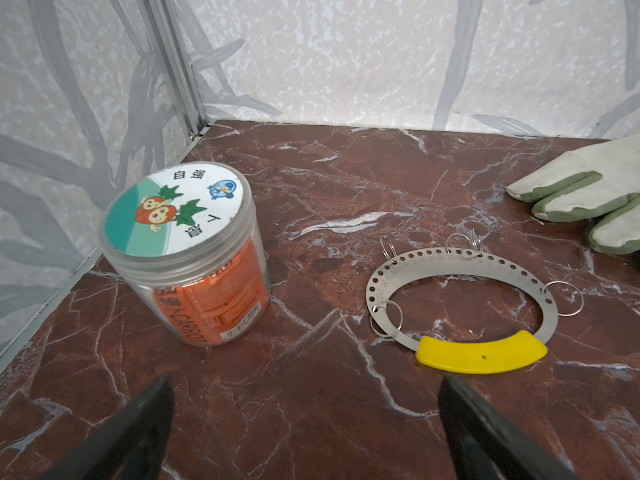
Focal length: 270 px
Q: how far away is the surface at (344,239) from the surface at (492,186)
[centimetres] A rough figure will do. Leave out the unit.
A: 17
Q: In this picture, how far from the camera is the surface at (511,101)? [centimetres] A rough figure will do. Leave out the unit.
A: 38
Q: What's the distance from my viewpoint to the surface at (343,360)? [centimetres] A rough figure will do. Leave out the unit.
A: 18
